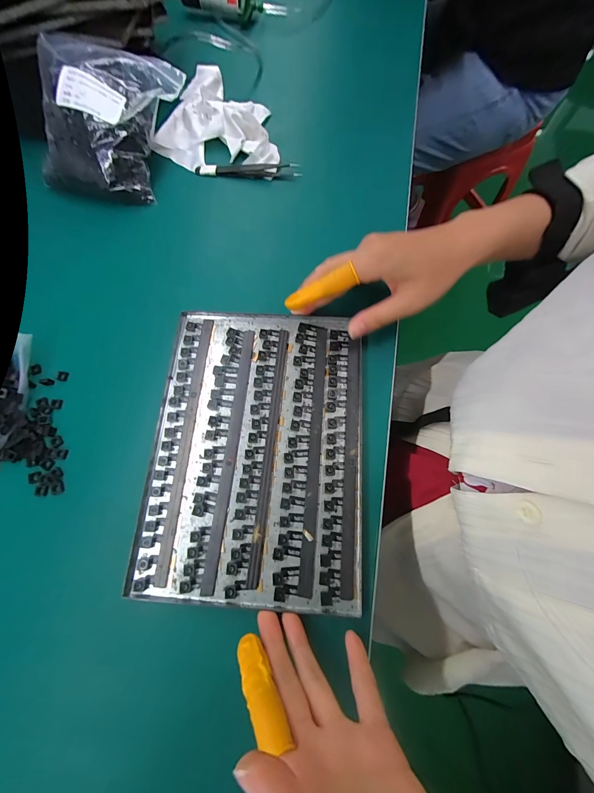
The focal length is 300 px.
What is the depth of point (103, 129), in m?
0.30
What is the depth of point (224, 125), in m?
0.35
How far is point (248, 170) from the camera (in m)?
0.35
